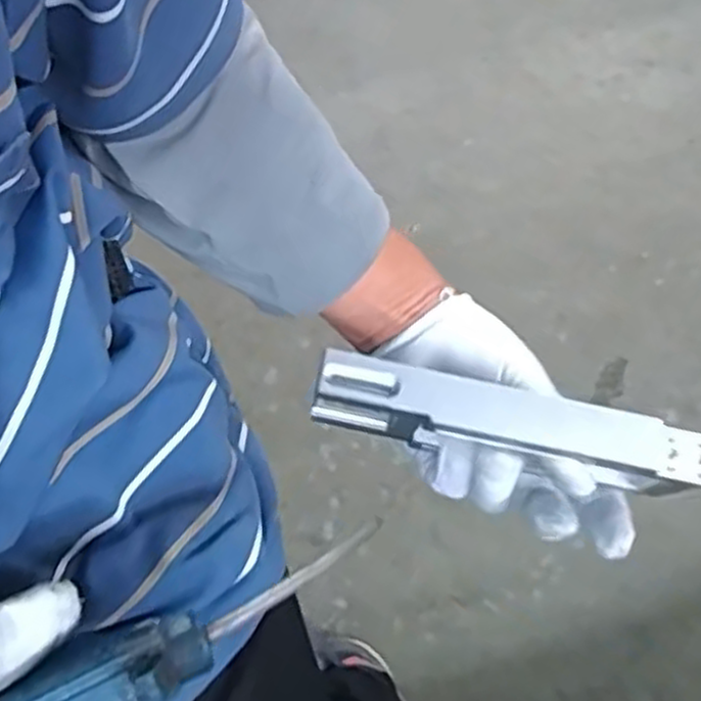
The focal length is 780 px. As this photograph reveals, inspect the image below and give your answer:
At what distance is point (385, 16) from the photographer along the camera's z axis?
1285mm

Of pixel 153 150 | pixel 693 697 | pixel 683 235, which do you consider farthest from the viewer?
pixel 683 235

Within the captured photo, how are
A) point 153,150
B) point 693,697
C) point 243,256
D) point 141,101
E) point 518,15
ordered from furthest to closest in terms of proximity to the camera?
point 518,15
point 693,697
point 243,256
point 153,150
point 141,101

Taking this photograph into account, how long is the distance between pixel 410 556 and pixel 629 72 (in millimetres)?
856

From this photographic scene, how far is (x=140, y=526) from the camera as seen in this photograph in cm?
36.5

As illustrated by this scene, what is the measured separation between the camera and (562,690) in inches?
34.82

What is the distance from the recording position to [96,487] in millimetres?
349

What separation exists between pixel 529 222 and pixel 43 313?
3.106ft

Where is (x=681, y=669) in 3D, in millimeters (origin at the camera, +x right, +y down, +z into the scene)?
(351, 337, 899)

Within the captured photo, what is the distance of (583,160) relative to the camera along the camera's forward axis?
1188 mm

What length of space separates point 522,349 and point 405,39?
98.9 cm

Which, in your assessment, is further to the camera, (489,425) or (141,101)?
(489,425)

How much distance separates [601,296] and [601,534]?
2.412 feet

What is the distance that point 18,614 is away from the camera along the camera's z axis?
0.262m

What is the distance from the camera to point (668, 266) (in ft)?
3.603

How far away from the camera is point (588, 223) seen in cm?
113.7

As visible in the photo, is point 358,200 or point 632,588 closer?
point 358,200

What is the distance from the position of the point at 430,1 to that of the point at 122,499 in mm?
1190

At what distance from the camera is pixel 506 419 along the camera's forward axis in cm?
36.8

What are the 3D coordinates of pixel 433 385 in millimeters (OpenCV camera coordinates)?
(38, 16, 373)

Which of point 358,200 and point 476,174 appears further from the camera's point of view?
point 476,174

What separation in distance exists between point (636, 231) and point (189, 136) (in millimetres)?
913

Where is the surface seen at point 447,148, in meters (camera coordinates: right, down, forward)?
(0.148, -0.315, 1.198)
